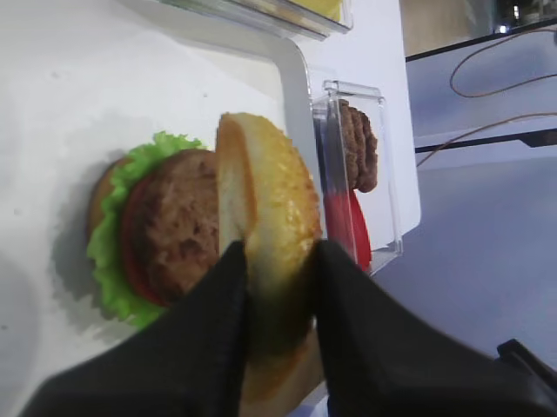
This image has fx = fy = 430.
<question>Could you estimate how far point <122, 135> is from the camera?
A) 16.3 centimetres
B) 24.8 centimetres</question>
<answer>B)</answer>
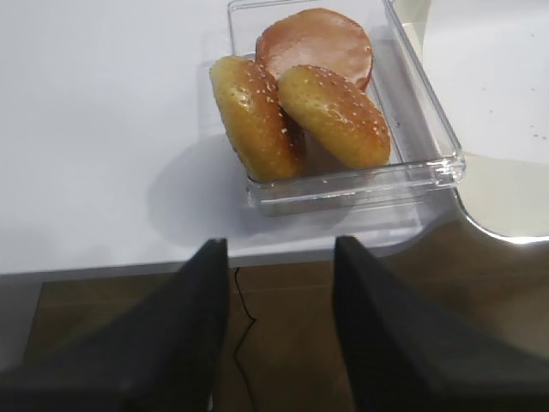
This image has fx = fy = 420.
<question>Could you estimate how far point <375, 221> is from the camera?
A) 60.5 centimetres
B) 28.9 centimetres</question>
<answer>B)</answer>
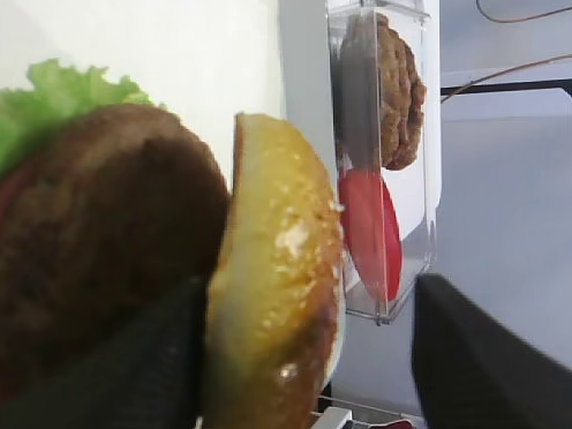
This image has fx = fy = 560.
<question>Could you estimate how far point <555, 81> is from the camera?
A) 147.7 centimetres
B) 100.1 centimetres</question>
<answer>B)</answer>
